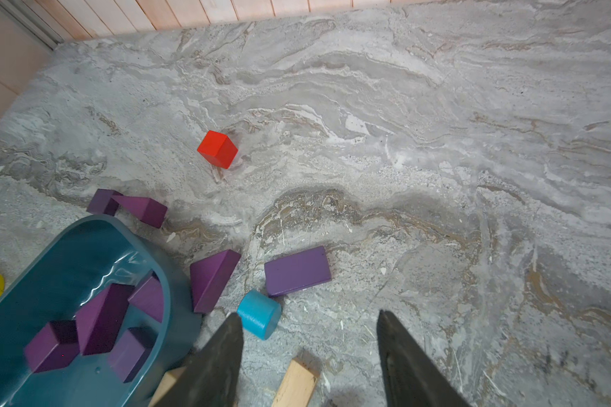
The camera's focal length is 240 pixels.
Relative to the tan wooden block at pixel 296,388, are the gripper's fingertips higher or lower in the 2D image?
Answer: Higher.
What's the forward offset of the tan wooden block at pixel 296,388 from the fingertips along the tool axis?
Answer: Approximately 4.1 cm.
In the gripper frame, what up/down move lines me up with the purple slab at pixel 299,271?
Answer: Down by 7.8 cm.
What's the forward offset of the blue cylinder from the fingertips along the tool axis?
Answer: Approximately 7.9 cm.
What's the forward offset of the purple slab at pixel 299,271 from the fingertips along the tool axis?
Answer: Approximately 10.7 cm.
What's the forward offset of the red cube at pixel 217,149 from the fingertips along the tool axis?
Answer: Approximately 21.4 cm.
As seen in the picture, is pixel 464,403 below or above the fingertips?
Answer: Below.
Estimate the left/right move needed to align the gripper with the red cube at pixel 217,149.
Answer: Left by 11.6 cm.
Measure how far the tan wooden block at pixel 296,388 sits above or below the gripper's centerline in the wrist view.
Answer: Down by 12.8 cm.
